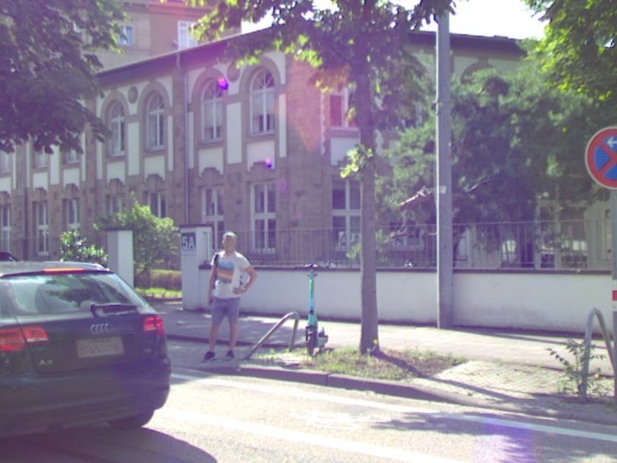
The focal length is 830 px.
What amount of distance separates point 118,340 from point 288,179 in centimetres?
1963

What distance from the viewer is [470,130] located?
19.9 meters

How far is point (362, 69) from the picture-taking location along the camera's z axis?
10423 mm

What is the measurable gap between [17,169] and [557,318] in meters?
28.9

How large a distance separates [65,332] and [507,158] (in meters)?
15.3

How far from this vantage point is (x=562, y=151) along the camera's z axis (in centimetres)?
1898

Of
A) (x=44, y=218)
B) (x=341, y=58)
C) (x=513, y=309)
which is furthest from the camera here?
(x=44, y=218)

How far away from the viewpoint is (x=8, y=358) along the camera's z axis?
5.43 meters

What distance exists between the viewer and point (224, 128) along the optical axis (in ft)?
90.1

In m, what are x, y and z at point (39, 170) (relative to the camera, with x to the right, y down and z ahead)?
(-11.49, -2.56, 35.65)

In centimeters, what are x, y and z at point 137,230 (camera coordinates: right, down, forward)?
(-446, -3, 2173)

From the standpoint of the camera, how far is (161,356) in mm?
6061

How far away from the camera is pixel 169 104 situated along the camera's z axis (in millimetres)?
29383

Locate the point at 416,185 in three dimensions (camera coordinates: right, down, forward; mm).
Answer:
(2377, -980, 18382)

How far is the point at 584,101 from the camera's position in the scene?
773 inches

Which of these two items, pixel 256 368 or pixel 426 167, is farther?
pixel 426 167

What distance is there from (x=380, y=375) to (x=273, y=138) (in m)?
17.0

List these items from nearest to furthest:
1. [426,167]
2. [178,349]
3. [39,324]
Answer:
1. [39,324]
2. [178,349]
3. [426,167]

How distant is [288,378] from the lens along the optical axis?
10030 mm

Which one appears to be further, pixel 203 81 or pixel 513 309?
pixel 203 81

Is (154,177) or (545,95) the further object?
(154,177)

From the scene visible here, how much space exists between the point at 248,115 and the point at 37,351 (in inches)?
860

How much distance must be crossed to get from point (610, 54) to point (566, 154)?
4764mm
